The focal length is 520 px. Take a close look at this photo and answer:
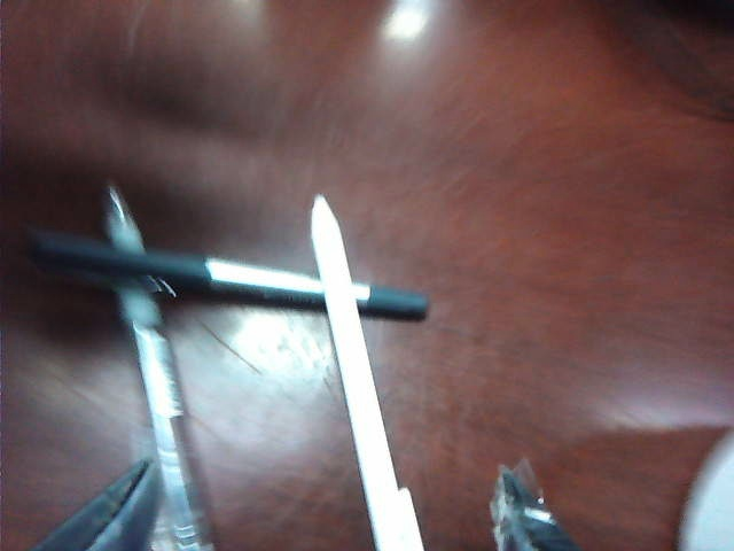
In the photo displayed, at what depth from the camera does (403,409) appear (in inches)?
7.23

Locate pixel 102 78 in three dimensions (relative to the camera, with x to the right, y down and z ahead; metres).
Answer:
(-0.115, -0.082, 0.222)

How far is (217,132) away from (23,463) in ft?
0.451

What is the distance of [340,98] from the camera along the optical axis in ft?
0.754

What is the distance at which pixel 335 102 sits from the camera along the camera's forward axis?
9.01 inches

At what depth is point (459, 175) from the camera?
221mm

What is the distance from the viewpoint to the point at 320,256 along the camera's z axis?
0.199m

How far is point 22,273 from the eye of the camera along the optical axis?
0.187 metres

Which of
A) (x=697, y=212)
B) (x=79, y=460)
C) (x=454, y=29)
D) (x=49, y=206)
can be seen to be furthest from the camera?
(x=454, y=29)

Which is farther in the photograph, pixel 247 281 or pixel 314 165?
pixel 314 165

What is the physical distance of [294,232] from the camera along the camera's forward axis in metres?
0.204

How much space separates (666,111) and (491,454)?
7.07 inches

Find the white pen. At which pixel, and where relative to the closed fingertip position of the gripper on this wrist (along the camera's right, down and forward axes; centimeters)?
(357, 367), offset (0.3, -0.4, 8.9)

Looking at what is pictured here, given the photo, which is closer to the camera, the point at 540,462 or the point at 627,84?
the point at 540,462

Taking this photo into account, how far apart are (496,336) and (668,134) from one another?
13.1 centimetres

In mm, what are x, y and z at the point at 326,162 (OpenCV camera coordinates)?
(-20, -46, 217)

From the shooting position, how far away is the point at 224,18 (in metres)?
0.240

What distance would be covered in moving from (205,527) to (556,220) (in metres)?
0.172
